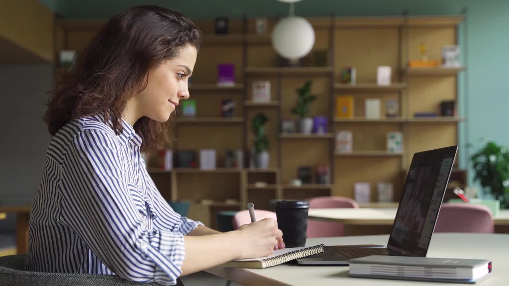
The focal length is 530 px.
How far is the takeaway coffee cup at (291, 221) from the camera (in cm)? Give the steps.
Edges: (291, 200), (291, 247)
Actual span ~ 13.0 cm
Span in the image = 247 - 200 = 47 px
Depth = focal length * actual span / span in the image = 530 * 13.0 / 47 = 146.6 cm
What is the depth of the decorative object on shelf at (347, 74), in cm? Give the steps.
Edges: (348, 66), (348, 83)
Actual span ~ 19.3 cm
Span in the image = 83 - 66 = 17 px
Depth = focal length * actual span / span in the image = 530 * 19.3 / 17 = 601.7 cm
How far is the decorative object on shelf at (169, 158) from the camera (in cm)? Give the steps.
Edges: (168, 149), (168, 170)
Actual span ~ 25.2 cm
Span in the image = 170 - 149 = 21 px
Depth = focal length * actual span / span in the image = 530 * 25.2 / 21 = 636.0 cm
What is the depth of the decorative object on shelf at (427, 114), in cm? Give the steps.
Edges: (413, 114), (437, 114)
Actual span ~ 27.8 cm
Span in the image = 437 - 413 = 24 px
Depth = focal length * actual span / span in the image = 530 * 27.8 / 24 = 613.9 cm
